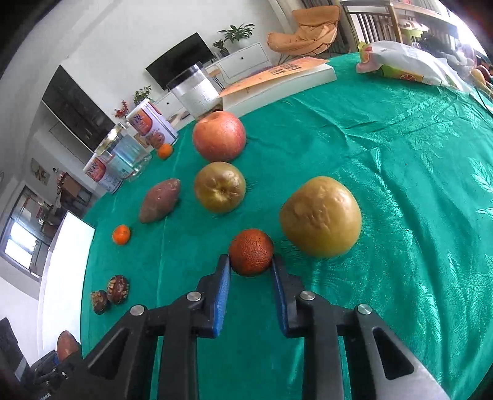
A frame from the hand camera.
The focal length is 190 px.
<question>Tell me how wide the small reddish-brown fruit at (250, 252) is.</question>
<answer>2.8 cm</answer>
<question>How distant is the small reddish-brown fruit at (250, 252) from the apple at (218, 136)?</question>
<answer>14.3 cm</answer>
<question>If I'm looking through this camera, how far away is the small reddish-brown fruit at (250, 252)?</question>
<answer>11.2 cm</answer>
